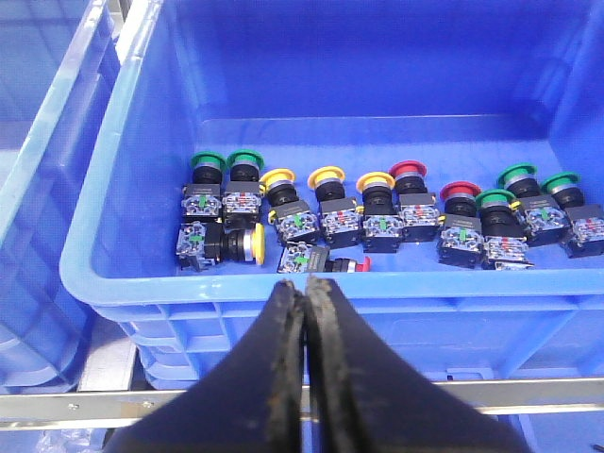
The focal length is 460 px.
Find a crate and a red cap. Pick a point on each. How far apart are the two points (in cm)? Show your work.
Crate: pixel (470, 89), depth: about 52.4 cm
Red cap: pixel (408, 165), depth: about 46.7 cm
Gap in the image plane: about 12.3 cm
Depth gap = 52.4 - 46.7 = 5.7 cm
Straight-line distance = sqrt(gap in the image plane^2 + depth gap^2) = sqrt(12.3^2 + 5.7^2) = 13.6 cm
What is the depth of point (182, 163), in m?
0.455
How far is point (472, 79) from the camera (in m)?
0.514
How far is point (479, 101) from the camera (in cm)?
53.9
